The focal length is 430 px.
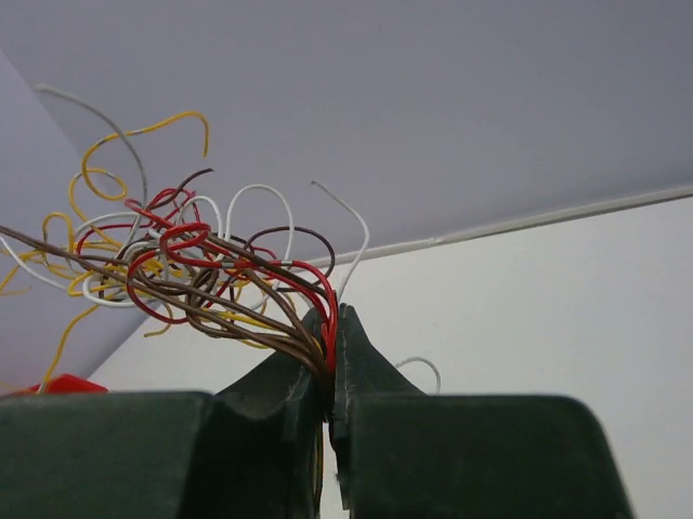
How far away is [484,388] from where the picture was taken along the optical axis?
1.337ft

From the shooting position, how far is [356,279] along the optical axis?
0.679 meters

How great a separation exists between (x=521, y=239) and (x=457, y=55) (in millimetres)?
264

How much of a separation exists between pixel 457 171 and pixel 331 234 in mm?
252

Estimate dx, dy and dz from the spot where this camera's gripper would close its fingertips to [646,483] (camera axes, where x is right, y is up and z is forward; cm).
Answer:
(20.9, -13.2, 14.0)

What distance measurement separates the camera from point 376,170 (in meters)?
0.691

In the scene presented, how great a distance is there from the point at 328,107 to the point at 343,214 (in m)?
0.185

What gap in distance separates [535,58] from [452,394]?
0.435 meters

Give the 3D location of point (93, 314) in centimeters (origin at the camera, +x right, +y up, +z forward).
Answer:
(-50.3, -10.2, 83.8)

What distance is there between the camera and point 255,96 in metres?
0.670

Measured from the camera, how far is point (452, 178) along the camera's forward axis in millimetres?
667

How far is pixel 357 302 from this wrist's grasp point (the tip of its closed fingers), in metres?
0.475

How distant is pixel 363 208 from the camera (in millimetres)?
737

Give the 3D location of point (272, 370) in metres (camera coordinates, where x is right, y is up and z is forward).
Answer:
(-0.016, -0.023, 0.091)

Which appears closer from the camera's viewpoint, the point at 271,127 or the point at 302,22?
the point at 302,22

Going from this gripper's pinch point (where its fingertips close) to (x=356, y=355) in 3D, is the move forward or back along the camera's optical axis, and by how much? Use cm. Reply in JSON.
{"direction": "back", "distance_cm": 5.0}

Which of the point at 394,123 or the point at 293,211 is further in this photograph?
the point at 293,211

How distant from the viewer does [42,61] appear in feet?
2.393

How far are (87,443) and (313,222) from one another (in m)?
0.754

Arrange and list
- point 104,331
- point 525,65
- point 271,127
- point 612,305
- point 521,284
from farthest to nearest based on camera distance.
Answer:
1. point 104,331
2. point 271,127
3. point 525,65
4. point 521,284
5. point 612,305

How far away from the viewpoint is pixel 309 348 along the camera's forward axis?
0.338 feet

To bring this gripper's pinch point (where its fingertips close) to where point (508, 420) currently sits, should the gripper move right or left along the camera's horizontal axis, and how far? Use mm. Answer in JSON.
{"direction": "right", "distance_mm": 17}

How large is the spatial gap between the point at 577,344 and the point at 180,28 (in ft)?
2.230

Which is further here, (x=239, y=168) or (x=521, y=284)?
(x=239, y=168)

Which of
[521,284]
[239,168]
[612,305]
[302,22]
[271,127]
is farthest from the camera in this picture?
[239,168]

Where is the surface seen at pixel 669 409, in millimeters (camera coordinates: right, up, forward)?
(246, -113, 324)

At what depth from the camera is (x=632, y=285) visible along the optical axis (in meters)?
0.445
